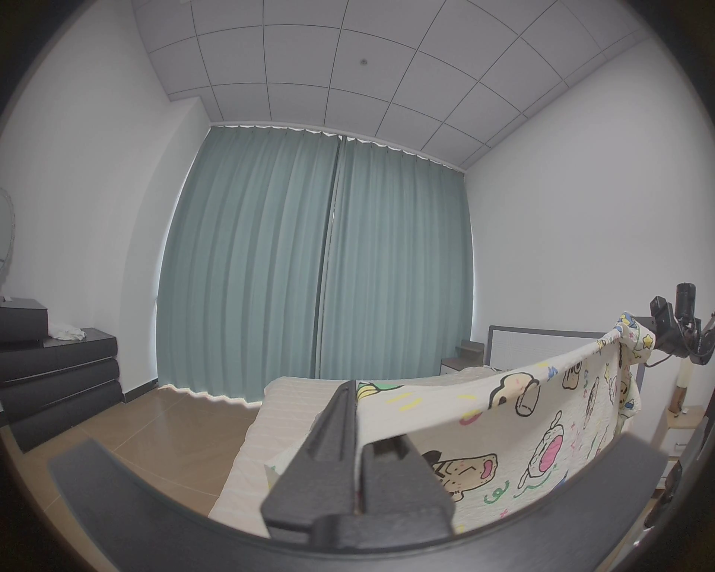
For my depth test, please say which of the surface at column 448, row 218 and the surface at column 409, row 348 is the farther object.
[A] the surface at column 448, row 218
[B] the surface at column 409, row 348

A

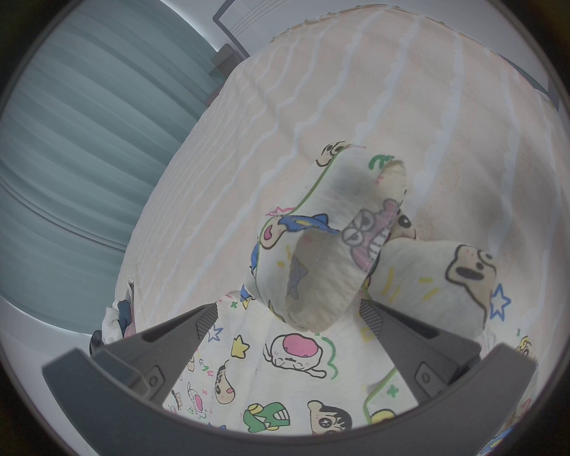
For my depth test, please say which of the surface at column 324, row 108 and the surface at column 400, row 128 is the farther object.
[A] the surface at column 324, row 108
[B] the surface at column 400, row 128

A

